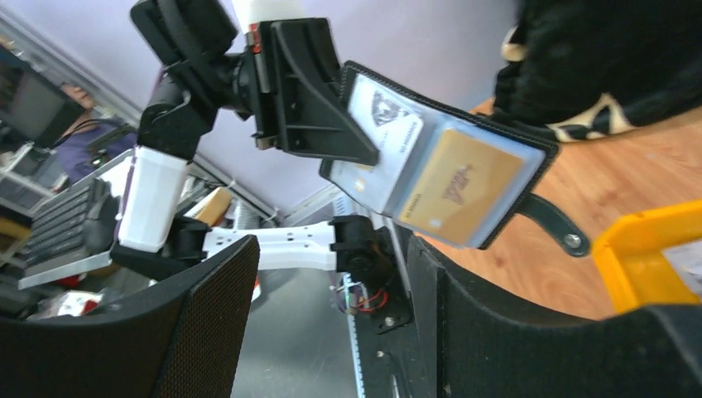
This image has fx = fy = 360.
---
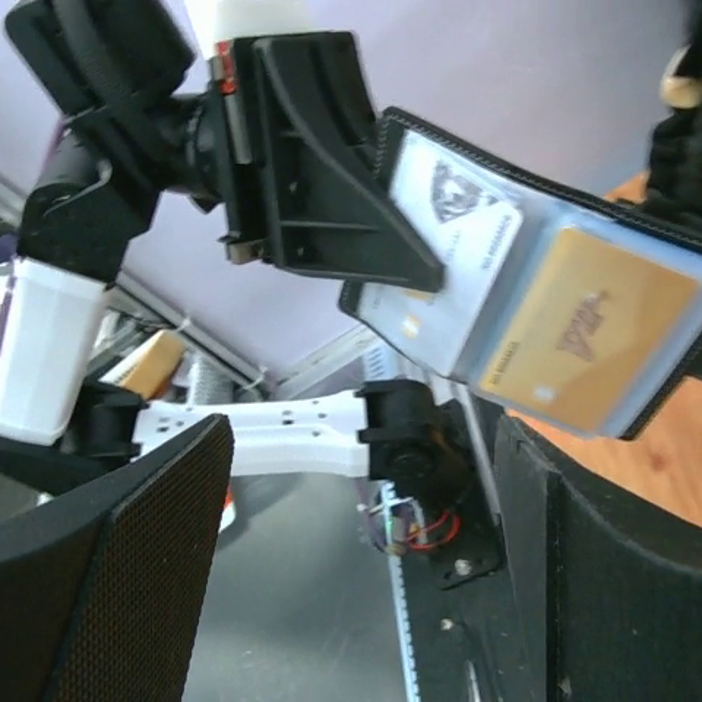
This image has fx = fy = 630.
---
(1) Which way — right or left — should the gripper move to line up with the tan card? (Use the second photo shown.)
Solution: Right
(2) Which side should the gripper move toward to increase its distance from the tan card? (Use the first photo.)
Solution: Left
